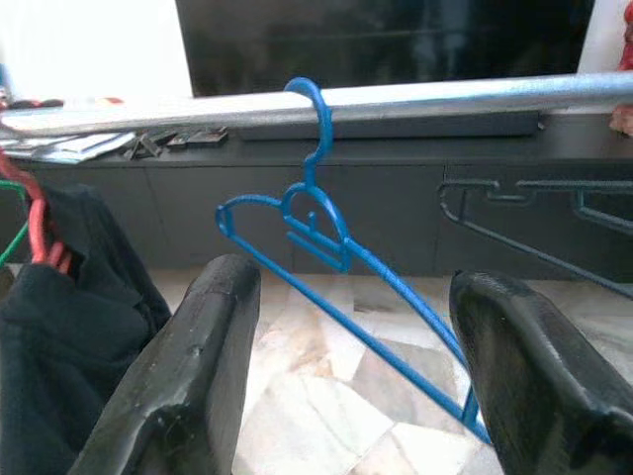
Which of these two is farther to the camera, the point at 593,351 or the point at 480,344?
the point at 480,344

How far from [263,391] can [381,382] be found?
1.014 ft

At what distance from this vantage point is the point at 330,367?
1098mm

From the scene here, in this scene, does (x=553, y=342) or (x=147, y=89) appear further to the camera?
(x=147, y=89)

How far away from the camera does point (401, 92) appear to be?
26.3 cm

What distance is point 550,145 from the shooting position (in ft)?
3.067

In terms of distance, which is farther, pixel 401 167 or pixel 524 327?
pixel 401 167

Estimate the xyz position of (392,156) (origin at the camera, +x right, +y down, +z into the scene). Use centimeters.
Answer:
(16.0, -18.0, 91.7)

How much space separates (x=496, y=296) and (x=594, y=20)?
51.80 inches

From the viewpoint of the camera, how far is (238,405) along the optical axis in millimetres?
79

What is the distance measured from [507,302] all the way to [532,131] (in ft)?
3.470

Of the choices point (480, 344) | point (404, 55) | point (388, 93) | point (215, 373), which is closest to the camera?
point (215, 373)

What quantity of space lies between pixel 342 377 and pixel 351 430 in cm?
14.9

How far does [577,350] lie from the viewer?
0.210 feet

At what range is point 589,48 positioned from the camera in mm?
1087

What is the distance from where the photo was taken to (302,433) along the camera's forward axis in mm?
946

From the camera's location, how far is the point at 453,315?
0.097m

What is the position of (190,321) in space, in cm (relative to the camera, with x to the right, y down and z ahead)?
(-2.3, 1.5, 6.8)

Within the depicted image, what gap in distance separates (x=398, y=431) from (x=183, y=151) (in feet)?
2.878

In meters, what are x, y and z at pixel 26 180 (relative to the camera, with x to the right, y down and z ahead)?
(-0.229, -0.042, 0.307)

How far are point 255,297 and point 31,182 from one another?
30.6cm

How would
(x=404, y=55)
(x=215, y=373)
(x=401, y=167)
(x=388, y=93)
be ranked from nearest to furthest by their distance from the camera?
(x=215, y=373) → (x=388, y=93) → (x=401, y=167) → (x=404, y=55)

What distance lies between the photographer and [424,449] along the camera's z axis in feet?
2.953
